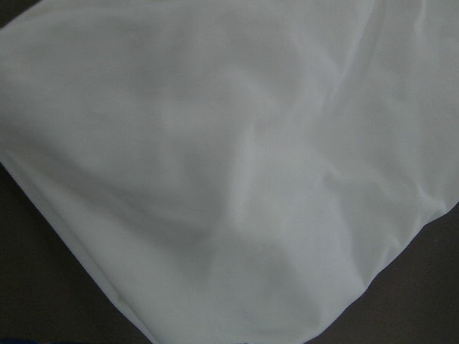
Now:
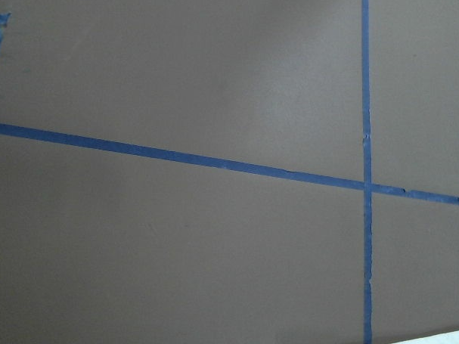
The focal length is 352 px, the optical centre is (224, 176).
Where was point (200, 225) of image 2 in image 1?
out of view
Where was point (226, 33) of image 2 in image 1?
out of view
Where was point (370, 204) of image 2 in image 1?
out of view
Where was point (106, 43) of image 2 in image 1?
out of view
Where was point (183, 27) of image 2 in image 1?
out of view
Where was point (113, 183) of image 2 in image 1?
out of view
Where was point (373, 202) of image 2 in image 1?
out of view
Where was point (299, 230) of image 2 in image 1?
out of view
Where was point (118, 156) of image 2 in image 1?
out of view
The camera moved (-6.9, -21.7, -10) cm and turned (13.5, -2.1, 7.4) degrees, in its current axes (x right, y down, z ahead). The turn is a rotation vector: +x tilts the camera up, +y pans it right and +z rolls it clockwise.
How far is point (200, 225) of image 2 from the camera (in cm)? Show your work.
Same point in image 1: out of view, so can't triangulate
Depth by eye ≈ 34.1 cm
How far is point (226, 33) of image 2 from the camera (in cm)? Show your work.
Same point in image 1: out of view, so can't triangulate
Depth by eye ≈ 39.5 cm
